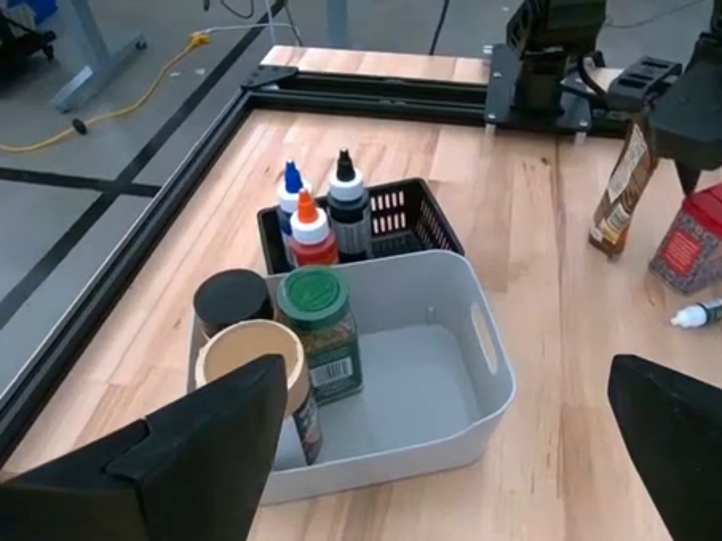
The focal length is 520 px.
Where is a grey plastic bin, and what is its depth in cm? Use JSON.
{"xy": [417, 374], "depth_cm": 40.3}
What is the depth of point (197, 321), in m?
0.333
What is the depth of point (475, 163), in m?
0.588
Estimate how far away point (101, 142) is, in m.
2.118
